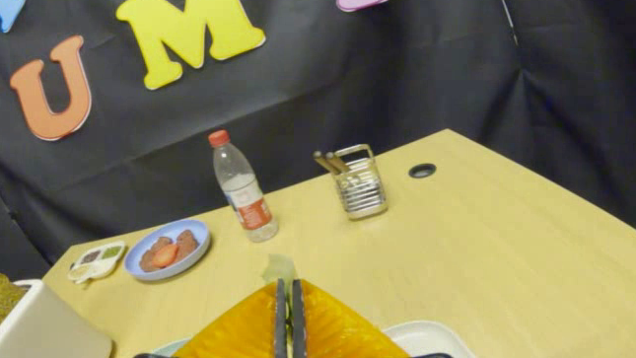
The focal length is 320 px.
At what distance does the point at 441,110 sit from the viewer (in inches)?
34.70

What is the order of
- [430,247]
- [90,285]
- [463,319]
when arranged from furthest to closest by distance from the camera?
[90,285] → [430,247] → [463,319]

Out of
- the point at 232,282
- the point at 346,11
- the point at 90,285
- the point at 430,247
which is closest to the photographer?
the point at 430,247

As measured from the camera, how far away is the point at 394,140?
912 millimetres

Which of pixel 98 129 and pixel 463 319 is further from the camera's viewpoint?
pixel 98 129

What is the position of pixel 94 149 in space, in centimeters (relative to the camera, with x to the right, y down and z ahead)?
(-64.8, -7.7, 75.2)

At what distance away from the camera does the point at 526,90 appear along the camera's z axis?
31.51 inches

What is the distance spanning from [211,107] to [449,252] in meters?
0.684

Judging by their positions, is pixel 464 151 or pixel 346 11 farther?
pixel 346 11

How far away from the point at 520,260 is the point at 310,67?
701 mm

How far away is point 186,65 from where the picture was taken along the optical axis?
2.414ft

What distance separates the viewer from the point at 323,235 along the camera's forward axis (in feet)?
1.754

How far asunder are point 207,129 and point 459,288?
28.51 inches

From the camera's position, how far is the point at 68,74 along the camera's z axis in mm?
666

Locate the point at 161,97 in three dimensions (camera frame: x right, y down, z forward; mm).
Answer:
(-421, -242, 750)

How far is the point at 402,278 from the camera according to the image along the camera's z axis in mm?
383

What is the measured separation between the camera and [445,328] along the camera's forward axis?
0.272m

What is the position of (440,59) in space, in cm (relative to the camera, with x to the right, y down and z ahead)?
(35.9, -38.2, 80.6)

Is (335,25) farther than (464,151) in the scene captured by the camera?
Yes

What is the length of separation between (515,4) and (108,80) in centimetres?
119.0

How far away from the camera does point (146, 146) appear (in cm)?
78.4

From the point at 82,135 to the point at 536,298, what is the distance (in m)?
1.076

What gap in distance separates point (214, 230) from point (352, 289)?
382mm
